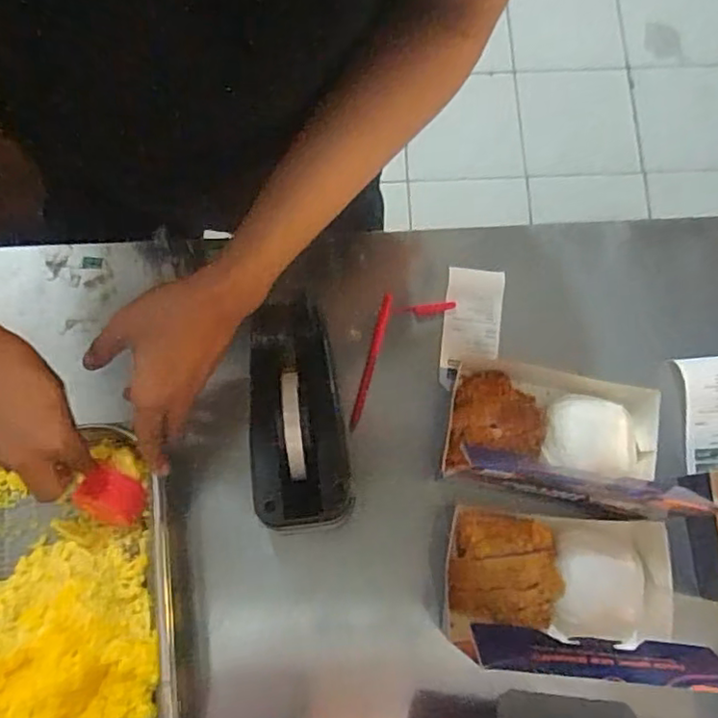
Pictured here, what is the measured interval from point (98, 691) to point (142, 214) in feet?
1.400

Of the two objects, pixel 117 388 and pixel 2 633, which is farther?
pixel 117 388

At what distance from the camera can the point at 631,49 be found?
1655 millimetres

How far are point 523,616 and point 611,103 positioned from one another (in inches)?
59.08

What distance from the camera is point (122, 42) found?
0.527 metres

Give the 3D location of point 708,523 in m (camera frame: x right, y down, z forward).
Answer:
(0.302, 0.143, 0.537)

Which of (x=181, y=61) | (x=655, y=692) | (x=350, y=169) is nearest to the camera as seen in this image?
(x=350, y=169)

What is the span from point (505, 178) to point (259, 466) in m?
1.278

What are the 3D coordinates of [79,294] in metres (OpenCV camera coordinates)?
(-0.273, -0.062, 0.602)

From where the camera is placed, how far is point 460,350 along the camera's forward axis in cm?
60.4

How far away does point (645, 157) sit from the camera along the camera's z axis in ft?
5.087

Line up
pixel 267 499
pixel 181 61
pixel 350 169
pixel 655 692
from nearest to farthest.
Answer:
pixel 350 169 → pixel 267 499 → pixel 181 61 → pixel 655 692

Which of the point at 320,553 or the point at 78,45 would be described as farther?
the point at 320,553

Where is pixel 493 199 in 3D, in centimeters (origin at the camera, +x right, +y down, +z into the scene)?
(33.4, -39.6, 157.6)

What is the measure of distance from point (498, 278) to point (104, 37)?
40.6 centimetres

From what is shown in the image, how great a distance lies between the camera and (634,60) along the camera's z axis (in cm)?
163.7

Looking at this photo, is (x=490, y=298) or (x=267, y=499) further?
(x=490, y=298)

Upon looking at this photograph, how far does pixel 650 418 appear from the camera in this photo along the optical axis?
1.806 feet

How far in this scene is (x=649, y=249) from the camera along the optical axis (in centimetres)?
62.1

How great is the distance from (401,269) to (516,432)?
0.198 metres

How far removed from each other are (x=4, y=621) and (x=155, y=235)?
1.203 ft

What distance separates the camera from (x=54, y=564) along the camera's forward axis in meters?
0.514

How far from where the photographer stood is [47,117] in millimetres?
549
